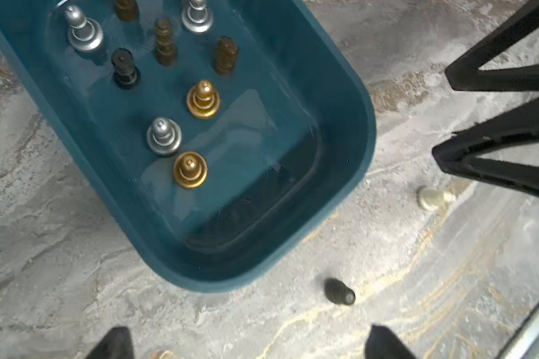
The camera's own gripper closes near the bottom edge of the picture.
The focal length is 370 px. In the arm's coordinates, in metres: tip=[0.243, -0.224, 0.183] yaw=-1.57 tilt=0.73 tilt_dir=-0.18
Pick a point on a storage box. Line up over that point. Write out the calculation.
Storage box: pixel (248, 274)
Spot straight below the gripper: (222, 293)
Gap right in the image: about 0.013 m
Gap up in the image: about 0.009 m
Image right, in the arm's axes = (cos(yaw), sin(yaw)) = (cos(-1.57), sin(-1.57)) = (0.001, -1.000)
Image up, in the arm's axes = (-sin(yaw), cos(yaw)) = (1.000, 0.001)
Move = gap right * image right + gap up * image up = 0.013 * (0.001, -1.000) + 0.009 * (1.000, 0.001) = (0.009, -0.013) m
Target = tip + move = (0.243, -0.224) + (0.009, -0.013) = (0.252, -0.237) m
Length of the move = sqrt(0.009^2 + (-0.013)^2) = 0.016 m
Lined up before moving (within 0.02 m)? 0.016 < 0.02, so yes
